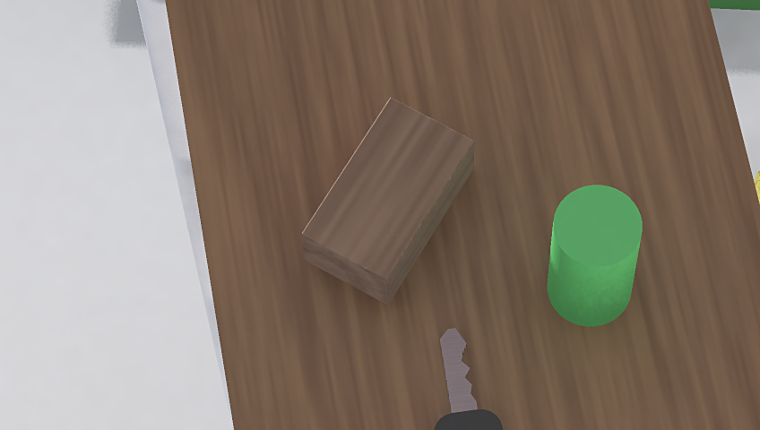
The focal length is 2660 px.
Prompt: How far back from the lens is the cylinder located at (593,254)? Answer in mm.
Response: 804

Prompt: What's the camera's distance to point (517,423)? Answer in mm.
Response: 837

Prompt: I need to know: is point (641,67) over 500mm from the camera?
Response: yes

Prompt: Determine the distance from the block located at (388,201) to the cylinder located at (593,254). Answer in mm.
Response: 75

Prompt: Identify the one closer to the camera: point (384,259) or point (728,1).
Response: point (384,259)

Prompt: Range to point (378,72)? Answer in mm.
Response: 887

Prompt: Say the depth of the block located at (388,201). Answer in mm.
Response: 844

